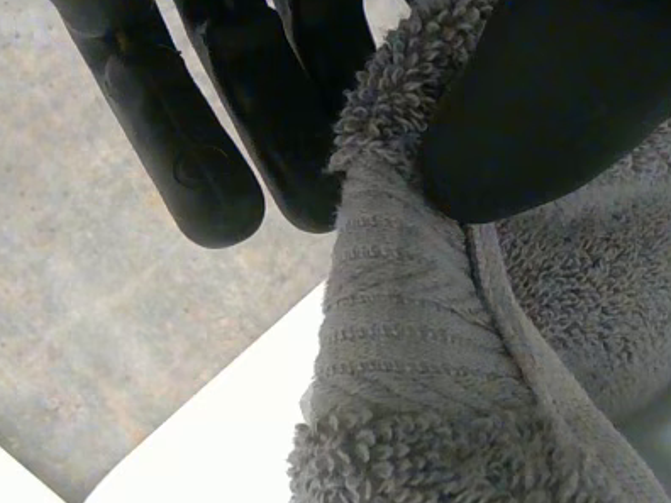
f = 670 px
Distance of the spot at pixel 26,92 from the lens?
606 mm

Any idea how far the spot at pixel 273,297 is from the spot at pixel 31,371?
230 mm

Along the viewing direction, how far away is the spot at pixel 217,351?
666 mm

Quick check: how far is the spot at pixel 26,92 from the spot at pixel 2,34?
51 mm

